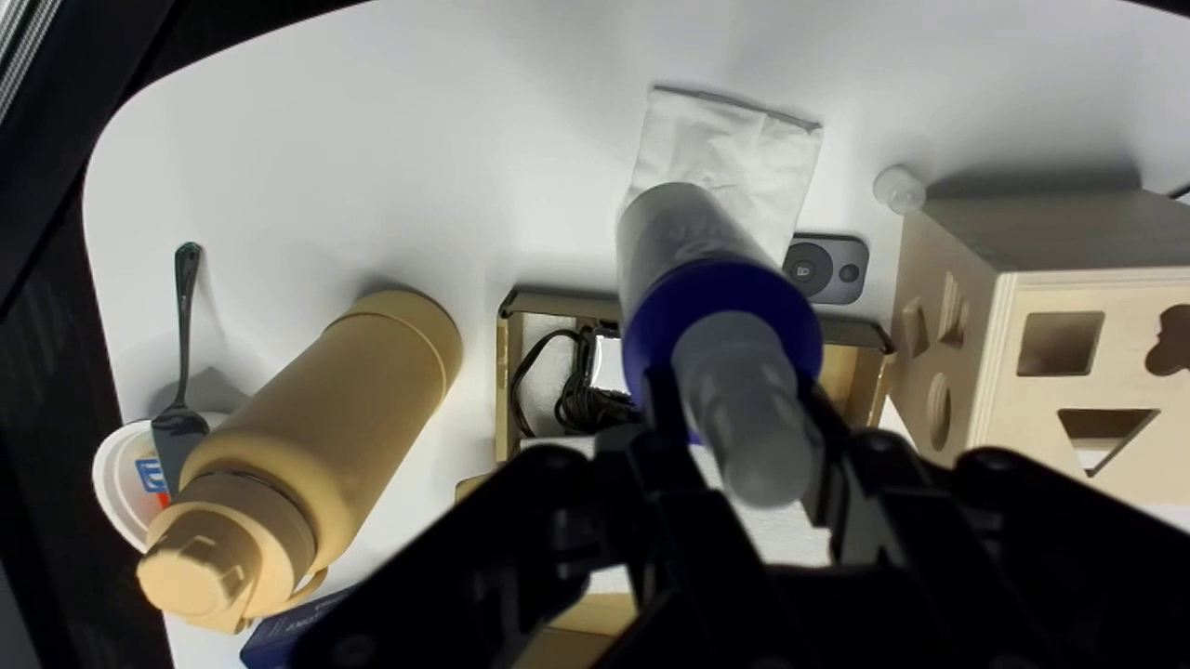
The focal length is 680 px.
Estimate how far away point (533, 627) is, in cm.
11.2
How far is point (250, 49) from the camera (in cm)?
43.9
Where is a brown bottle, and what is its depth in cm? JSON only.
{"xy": [286, 475], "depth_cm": 31.4}
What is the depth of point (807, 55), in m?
0.41
